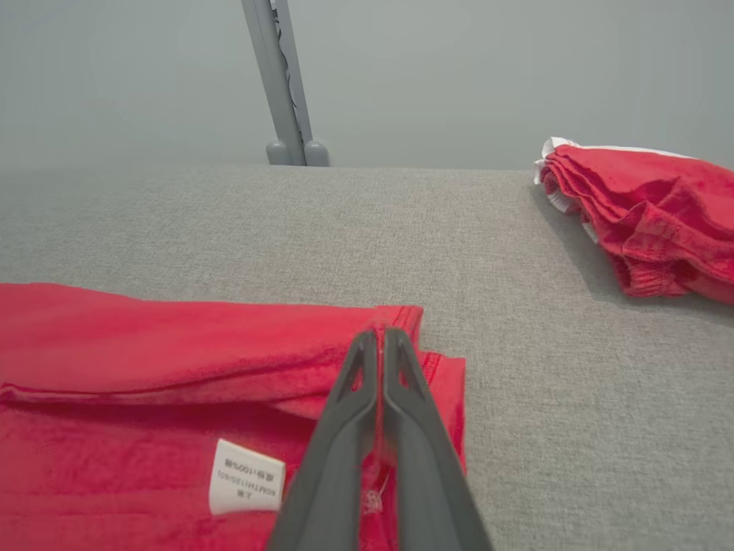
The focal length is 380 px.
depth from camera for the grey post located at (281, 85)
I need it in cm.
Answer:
63.2 centimeters
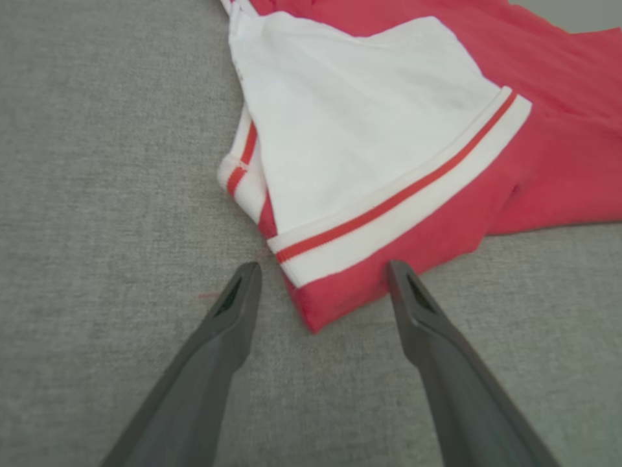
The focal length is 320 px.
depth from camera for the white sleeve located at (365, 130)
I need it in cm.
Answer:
13.6 centimeters
